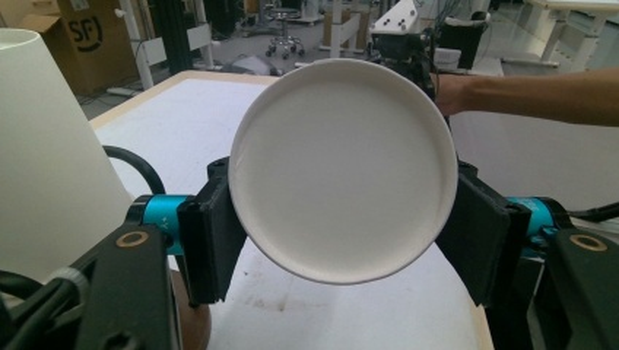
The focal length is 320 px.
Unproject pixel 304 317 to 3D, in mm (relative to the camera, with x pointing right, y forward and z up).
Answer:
(-4, 235, -106)

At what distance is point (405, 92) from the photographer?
7.9 cm

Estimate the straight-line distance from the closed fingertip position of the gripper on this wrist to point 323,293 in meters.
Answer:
0.16

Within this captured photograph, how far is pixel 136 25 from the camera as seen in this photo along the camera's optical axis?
2.02m

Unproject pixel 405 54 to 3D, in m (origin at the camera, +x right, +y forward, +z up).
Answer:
(0.115, 0.382, 0.146)

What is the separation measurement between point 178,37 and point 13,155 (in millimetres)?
1457

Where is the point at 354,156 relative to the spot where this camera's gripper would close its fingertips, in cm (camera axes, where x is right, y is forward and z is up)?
(0.2, -3.1, 1.2)

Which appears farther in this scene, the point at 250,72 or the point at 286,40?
the point at 286,40

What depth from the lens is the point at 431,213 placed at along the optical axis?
0.08 m

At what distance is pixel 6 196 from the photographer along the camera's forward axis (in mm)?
113

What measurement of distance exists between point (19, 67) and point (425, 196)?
13.9 centimetres

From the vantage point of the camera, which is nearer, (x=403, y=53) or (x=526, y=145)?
(x=403, y=53)

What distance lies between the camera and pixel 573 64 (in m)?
2.42

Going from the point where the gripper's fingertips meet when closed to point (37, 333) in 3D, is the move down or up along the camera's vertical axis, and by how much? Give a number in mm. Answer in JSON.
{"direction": "down", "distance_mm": 21}

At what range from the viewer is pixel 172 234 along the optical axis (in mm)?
80

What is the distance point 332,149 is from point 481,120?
7.606ft

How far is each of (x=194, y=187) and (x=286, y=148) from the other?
12.11 inches

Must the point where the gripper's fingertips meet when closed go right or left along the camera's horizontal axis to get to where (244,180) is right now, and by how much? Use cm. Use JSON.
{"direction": "left", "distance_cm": 2.6}

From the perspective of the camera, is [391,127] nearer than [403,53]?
Yes

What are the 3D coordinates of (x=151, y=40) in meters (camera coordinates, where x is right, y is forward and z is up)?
(-1.017, 2.017, 0.867)

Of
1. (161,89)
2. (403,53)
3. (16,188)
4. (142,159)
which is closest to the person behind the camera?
(16,188)

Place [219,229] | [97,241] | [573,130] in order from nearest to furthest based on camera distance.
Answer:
[219,229]
[97,241]
[573,130]

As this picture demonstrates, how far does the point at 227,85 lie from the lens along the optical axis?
2.161ft

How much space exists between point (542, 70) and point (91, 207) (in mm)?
3683

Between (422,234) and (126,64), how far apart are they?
295.0 cm

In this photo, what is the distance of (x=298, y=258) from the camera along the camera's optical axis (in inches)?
3.09

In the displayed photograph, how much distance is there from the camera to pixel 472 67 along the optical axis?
2.86m
